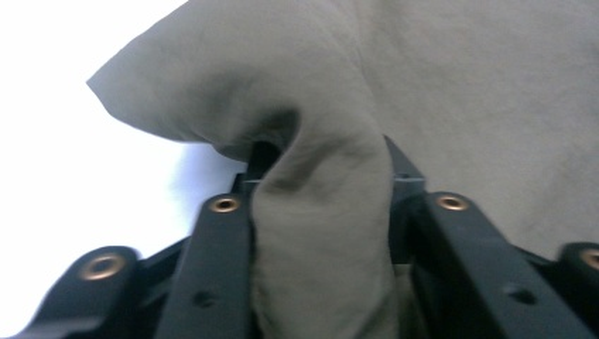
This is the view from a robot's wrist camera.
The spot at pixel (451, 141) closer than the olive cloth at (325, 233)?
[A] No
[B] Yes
[A] No
